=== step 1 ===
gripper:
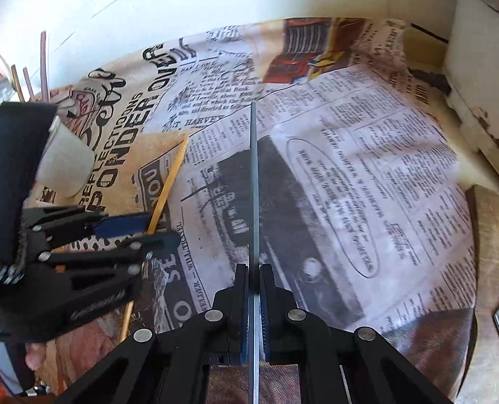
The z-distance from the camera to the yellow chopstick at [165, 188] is 20.1 centimeters.
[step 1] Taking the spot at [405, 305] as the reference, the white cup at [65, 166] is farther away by 10.2 centimeters.
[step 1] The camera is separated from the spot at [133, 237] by 13.6 centimeters.
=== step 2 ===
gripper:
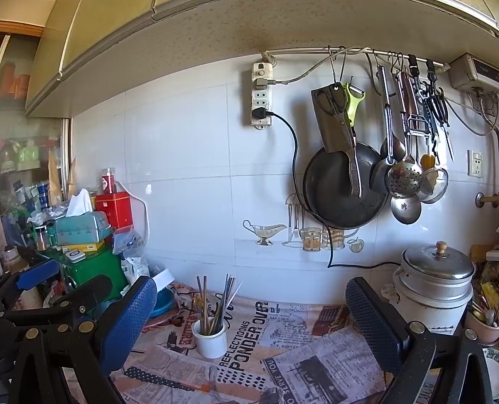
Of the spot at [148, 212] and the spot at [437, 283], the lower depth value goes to the spot at [437, 283].
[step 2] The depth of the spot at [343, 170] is 51.3 centimeters.
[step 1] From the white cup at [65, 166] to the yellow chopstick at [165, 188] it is 16.9 centimeters.
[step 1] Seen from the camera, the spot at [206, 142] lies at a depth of 22.1 centimeters.
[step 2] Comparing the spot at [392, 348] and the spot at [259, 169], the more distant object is the spot at [259, 169].
